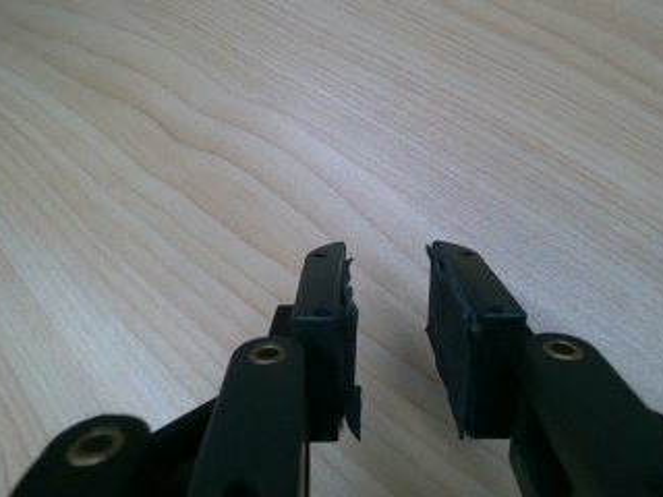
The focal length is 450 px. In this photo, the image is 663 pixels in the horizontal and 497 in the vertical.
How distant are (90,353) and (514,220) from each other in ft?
0.440

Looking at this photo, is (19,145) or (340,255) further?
(19,145)

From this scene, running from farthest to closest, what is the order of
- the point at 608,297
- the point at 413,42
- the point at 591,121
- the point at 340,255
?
the point at 413,42, the point at 591,121, the point at 608,297, the point at 340,255

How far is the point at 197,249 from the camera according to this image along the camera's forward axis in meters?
0.147

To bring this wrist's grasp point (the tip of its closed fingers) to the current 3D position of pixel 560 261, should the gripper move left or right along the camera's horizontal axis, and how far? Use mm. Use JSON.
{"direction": "right", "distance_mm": 52}

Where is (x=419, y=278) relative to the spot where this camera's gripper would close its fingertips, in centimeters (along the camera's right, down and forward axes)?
(1.2, 0.2, 1.9)

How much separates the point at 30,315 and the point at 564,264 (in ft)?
0.542

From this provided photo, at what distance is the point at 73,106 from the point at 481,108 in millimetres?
158

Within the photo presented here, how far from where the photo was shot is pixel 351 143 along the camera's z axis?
15.5cm

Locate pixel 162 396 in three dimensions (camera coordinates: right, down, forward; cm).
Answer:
(-4.7, 4.2, 12.9)

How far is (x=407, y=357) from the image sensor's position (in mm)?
123

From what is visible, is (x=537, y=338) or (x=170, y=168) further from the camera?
(x=170, y=168)

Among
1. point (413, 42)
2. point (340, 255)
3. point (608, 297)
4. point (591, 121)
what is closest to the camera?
point (340, 255)

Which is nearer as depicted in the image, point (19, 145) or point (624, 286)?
point (624, 286)

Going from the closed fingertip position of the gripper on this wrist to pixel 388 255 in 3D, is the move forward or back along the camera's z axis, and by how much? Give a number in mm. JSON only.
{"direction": "forward", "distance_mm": 24}

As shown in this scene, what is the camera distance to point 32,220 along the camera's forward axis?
0.534 feet

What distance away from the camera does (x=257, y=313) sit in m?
0.135

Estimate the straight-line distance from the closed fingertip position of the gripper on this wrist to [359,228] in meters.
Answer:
0.032

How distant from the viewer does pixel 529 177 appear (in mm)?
139

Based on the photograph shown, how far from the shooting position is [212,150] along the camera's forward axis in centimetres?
16.3

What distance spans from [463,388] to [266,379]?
0.035 metres

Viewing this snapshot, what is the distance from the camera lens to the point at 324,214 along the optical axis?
14.5 cm

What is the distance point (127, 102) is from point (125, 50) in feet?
0.099

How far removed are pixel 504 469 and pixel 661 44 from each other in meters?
0.151

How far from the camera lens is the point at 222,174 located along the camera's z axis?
0.518ft

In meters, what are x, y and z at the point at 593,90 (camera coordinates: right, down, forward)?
(0.089, -0.054, 0.148)

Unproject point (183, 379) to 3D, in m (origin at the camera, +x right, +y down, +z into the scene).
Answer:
(-0.042, 0.037, 0.130)
